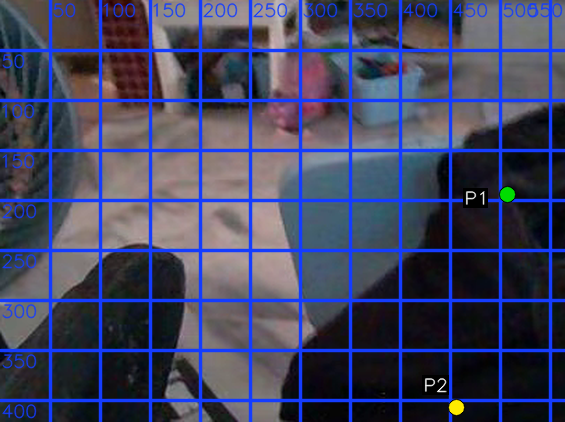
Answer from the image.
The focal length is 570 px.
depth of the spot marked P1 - 300 mm.
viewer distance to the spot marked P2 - 248 mm.
